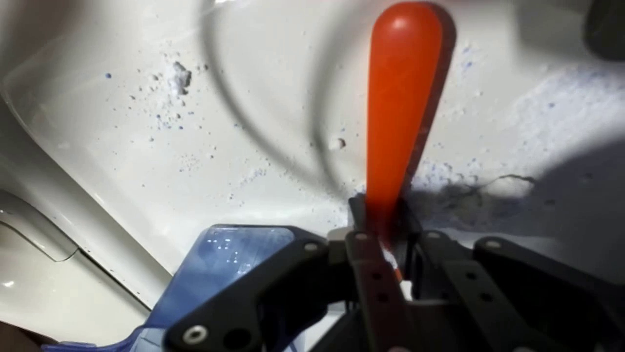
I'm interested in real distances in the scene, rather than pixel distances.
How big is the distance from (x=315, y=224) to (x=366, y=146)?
58 millimetres

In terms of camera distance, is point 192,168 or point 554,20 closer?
point 554,20

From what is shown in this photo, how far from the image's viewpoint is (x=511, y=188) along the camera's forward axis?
0.159 metres

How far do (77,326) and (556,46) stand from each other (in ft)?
1.180

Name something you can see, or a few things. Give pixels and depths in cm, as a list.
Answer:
- orange utensil (402,98): 11.9 cm

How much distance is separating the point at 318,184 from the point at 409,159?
0.045 meters

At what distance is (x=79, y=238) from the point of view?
0.231 m

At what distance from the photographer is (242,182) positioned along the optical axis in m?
0.182

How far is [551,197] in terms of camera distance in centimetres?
15.8

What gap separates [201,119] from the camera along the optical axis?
161 mm

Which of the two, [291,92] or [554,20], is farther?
[291,92]

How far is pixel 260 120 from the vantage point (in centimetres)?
15.6

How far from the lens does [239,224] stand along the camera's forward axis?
0.203 metres

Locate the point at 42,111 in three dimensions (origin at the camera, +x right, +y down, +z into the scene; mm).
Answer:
(-131, -32, 173)

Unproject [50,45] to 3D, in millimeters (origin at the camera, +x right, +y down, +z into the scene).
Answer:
(-112, -56, 151)

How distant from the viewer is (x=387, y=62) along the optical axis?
11.3cm

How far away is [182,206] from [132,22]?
0.098 meters

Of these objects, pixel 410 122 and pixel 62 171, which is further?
pixel 62 171
